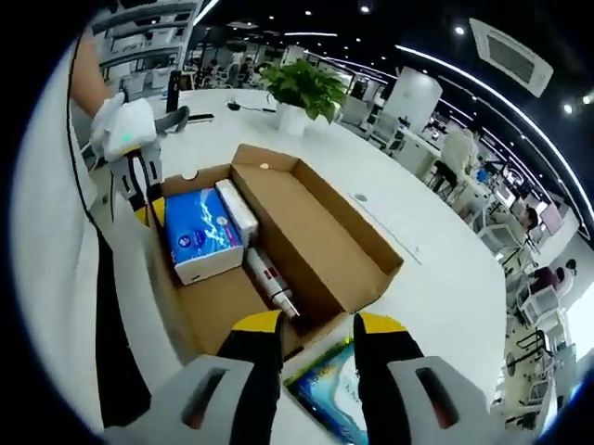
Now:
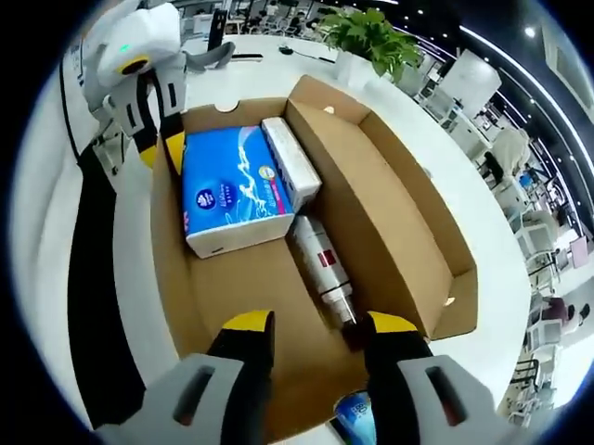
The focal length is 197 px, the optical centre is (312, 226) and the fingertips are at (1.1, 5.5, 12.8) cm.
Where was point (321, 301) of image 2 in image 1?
[272, 303]
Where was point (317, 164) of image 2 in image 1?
[255, 210]
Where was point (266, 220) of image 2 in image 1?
[225, 251]
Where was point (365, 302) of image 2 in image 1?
[302, 299]
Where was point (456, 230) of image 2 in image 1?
[379, 239]
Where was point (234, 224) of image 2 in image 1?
[205, 255]
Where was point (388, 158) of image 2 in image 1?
[315, 194]
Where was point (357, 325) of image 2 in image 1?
[300, 318]
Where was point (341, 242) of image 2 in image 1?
[278, 261]
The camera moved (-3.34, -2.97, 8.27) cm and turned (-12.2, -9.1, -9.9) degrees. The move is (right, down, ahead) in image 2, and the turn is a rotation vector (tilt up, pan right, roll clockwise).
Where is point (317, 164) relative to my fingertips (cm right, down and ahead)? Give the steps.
In image 1: (255, 210)
Lens distortion: too large to triangulate
Depth ≈ 18.5 cm
Right of the camera ≈ 0.5 cm
Down from the camera ≈ -6.1 cm
From the fingertips = (right, down, depth) - fingertips = (0.5, -6.1, 18.5) - (1.1, 5.5, 12.8) = (-0.6, -11.6, 5.7) cm
Is that point where the fingertips would close? no
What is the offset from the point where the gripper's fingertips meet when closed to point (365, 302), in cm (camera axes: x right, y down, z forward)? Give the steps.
In image 1: (302, 299)
Lens distortion: small
With the camera's turn undone = (302, 299) rotated by (12.2, 9.1, 9.9) degrees = (325, 254)
Disparity in y = 254 - 302 = -48 px
Pixels from centre = 254 - 226 = 28 px
Depth = (focal length × move down - pixels from centre × move ahead) / disparity = (197 × (-2.97) - 28 × 8.27) / (-48) = (-585.09 - 231.56) / (-48) = -816.65 / (-48) = 17.0 cm
Right of the camera ≈ 4.9 cm
Down from the camera ≈ 7.1 cm
From the fingertips = (right, down, depth) - fingertips = (4.9, 7.1, 17.0) - (1.1, 5.5, 12.8) = (3.8, 1.6, 4.2) cm
Is that point where the fingertips would close? no
